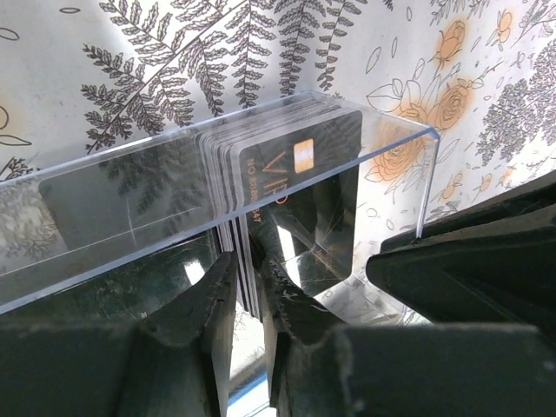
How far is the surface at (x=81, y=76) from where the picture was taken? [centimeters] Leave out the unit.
11.2

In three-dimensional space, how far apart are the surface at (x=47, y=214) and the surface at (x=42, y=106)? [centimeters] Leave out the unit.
3.3

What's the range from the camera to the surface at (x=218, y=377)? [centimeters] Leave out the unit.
7.9

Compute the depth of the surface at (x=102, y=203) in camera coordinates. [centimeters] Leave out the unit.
11.2

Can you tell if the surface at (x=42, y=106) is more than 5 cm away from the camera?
yep

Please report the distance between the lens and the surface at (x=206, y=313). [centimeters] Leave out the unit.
8.3

